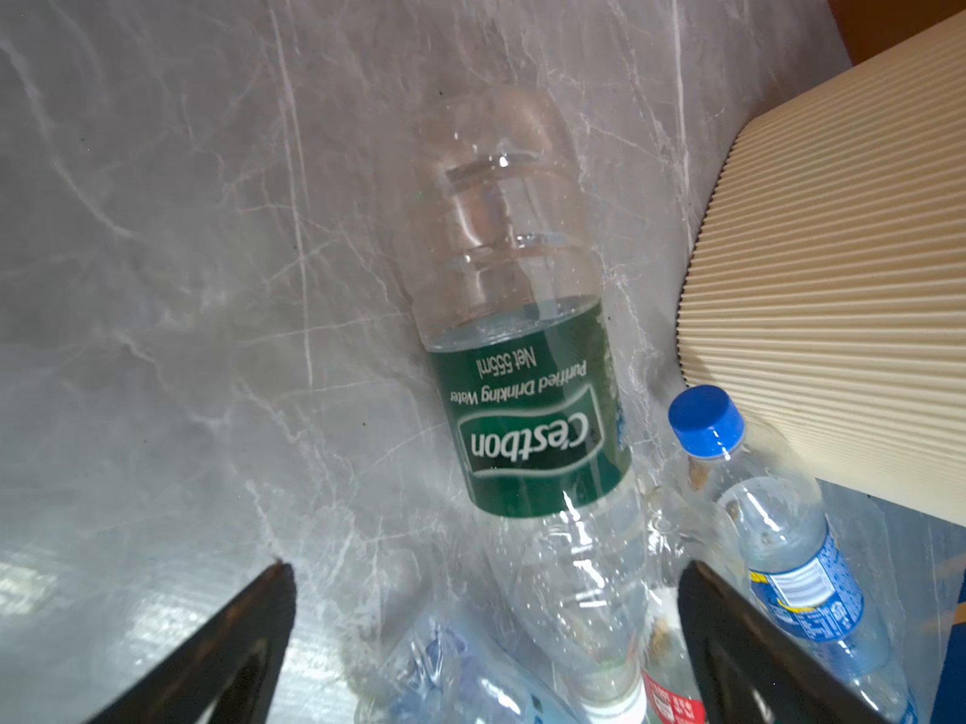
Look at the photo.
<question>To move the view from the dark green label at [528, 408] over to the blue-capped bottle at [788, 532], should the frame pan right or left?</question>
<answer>Right</answer>
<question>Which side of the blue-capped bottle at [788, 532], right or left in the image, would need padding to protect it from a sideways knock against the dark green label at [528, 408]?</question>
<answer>Left</answer>
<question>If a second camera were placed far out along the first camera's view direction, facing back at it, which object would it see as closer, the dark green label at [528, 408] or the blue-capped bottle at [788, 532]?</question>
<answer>The blue-capped bottle</answer>
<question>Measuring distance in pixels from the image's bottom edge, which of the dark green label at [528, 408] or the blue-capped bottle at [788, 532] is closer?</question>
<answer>The blue-capped bottle</answer>
